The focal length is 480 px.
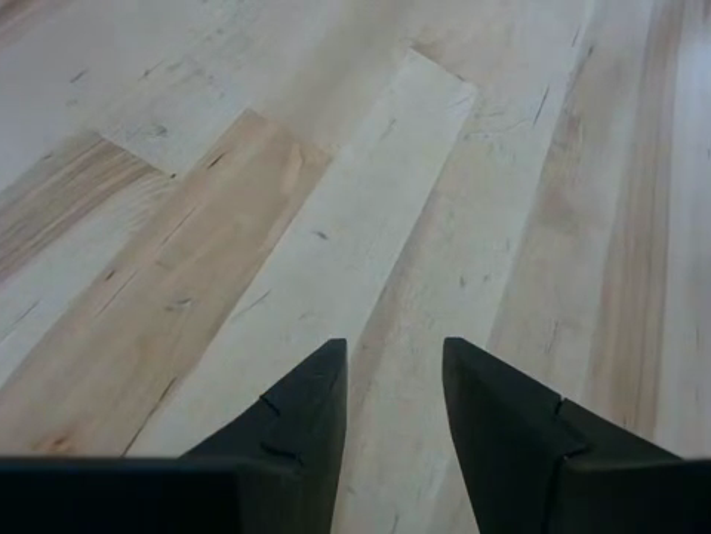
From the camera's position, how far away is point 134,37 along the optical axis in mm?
207

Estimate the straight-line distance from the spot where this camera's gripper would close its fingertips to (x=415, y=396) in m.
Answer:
0.068

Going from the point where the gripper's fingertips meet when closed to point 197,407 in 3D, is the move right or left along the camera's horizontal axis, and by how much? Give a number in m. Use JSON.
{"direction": "left", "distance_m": 0.060}

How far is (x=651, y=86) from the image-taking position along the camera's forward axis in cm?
30.6

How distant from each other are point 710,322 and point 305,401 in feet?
0.779

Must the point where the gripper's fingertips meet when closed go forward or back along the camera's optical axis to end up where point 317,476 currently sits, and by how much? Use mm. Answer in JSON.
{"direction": "back", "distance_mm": 44}

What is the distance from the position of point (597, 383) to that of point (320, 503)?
164 millimetres

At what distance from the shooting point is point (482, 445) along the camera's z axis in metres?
0.084

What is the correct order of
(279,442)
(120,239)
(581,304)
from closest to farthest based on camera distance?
1. (279,442)
2. (120,239)
3. (581,304)

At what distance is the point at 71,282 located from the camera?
15.5 cm

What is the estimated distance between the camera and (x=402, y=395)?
0.170 metres

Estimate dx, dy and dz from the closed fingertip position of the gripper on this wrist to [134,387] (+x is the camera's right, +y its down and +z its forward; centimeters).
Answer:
(-7.9, 1.7, 3.8)

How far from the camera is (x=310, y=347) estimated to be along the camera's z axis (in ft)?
0.553

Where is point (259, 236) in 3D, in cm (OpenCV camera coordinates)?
(-3.6, -1.1, 18.2)

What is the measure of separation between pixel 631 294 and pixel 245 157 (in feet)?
0.607

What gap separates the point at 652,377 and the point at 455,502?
110 millimetres

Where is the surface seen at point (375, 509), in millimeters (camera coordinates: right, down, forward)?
(6, 77, 151)

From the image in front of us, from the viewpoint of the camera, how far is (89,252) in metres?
0.161

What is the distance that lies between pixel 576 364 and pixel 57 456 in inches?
7.38

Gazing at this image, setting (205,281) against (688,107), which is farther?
(688,107)

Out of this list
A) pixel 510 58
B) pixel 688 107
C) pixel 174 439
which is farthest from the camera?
pixel 688 107

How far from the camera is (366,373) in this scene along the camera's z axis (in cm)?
17.0

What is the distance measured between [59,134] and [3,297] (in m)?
0.065

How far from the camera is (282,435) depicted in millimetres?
63

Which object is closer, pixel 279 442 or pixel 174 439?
pixel 279 442

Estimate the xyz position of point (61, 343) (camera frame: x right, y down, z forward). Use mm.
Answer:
(-91, 24, 147)

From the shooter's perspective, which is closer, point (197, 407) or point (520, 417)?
point (520, 417)
